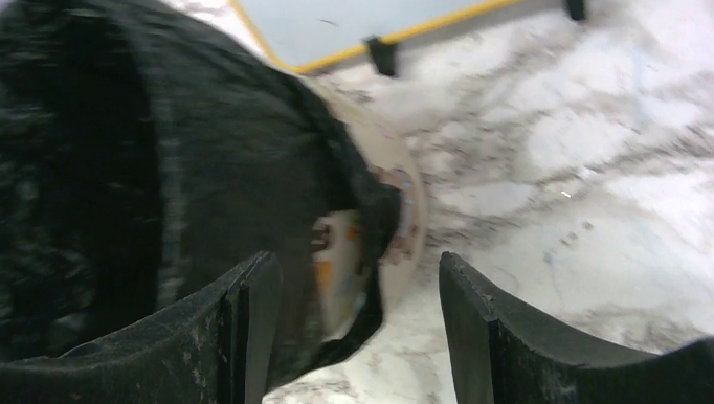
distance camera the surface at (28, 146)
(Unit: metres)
Roughly 0.294 metres.

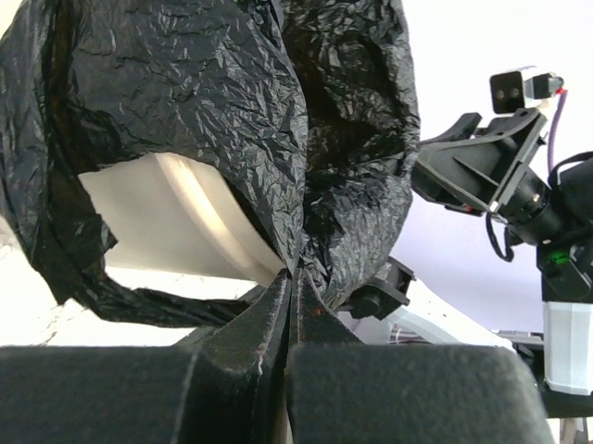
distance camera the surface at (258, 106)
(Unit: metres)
Roughly 0.132 metres.

